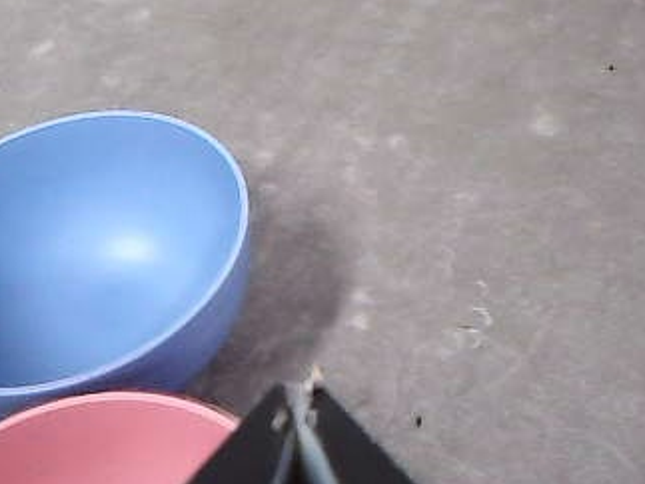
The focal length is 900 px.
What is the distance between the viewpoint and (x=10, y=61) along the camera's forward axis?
0.58 m

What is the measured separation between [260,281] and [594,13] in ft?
0.87

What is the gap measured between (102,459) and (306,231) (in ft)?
0.56

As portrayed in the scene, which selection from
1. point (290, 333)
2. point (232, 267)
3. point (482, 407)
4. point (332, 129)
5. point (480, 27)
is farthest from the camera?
point (480, 27)

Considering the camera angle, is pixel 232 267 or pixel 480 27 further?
pixel 480 27

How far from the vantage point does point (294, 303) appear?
413 mm

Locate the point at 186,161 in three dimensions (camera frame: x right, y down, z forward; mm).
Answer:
(-60, -36, 394)

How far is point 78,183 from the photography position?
41.7cm

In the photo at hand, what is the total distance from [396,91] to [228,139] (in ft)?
0.32

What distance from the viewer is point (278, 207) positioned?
457 mm

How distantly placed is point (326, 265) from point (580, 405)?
0.13m

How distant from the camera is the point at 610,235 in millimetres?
415

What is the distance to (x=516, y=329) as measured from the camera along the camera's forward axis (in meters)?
0.39

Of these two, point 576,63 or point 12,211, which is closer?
point 12,211

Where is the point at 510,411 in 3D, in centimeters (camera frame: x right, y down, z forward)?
(7.4, 6.7, 36.0)

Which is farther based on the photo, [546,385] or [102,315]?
[102,315]

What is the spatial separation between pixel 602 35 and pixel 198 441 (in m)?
0.35

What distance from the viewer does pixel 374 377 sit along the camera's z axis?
38.0cm

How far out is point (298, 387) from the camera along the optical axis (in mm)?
381

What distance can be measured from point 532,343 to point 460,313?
0.110 feet

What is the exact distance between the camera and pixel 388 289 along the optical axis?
1.350 ft

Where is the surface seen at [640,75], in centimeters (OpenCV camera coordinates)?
(17.0, -8.9, 48.8)

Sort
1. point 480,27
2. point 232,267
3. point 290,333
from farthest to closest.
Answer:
point 480,27 → point 290,333 → point 232,267
